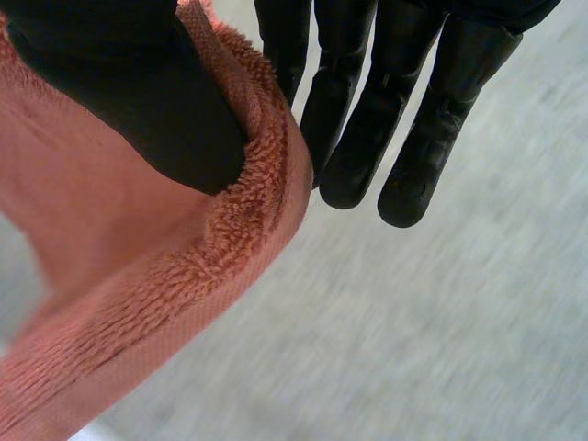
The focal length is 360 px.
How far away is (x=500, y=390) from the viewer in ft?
1.559

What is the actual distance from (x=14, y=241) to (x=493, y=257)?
71.8cm

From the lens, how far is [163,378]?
532 millimetres

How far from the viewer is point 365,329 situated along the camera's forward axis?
1.626 ft

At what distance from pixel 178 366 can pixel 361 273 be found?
0.979ft

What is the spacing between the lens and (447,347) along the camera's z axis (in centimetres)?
48.4

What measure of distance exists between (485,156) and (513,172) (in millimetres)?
41

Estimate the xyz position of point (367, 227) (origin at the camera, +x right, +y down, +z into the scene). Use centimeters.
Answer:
(10.4, 1.4, 49.5)

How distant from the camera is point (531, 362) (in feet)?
1.546

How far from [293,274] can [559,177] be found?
1.233 feet

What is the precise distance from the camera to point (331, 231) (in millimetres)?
499

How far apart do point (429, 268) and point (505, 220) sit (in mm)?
119

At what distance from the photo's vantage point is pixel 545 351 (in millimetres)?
469

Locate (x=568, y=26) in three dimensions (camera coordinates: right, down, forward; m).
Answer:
(0.365, -0.252, 0.472)

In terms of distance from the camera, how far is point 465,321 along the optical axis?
0.481 meters

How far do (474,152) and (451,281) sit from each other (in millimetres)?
177

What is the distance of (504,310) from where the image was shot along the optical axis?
475 millimetres

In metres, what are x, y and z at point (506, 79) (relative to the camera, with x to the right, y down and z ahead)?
(0.289, -0.185, 0.480)
